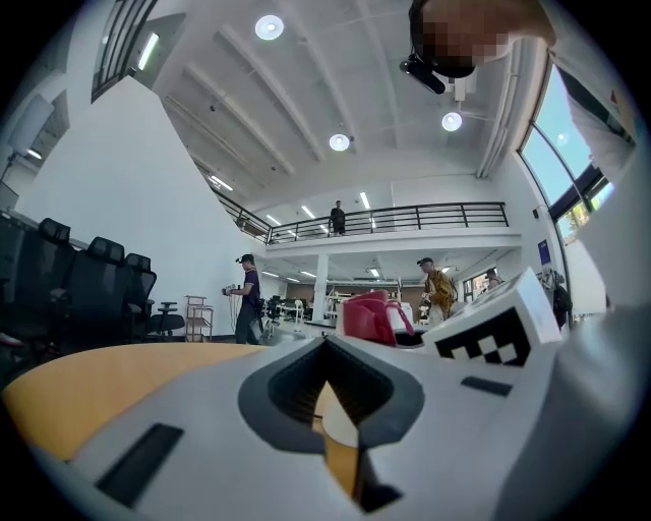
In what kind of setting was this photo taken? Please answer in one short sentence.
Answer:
It was taken in a spacious indoor hall with a high white ceiling and an upper balcony.
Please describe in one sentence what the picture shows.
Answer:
The picture is a wide-angle view past a gripper into a bright, two-level interior, with several people, black office chairs, a rounded wooden tabletop and a red object in view.
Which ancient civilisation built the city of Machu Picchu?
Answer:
The Inca civilisation
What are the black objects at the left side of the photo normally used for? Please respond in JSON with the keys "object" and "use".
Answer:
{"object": "office chairs", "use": "sitting on, typically while working at a desk or table"}
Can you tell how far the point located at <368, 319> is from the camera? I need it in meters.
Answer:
0.16 m
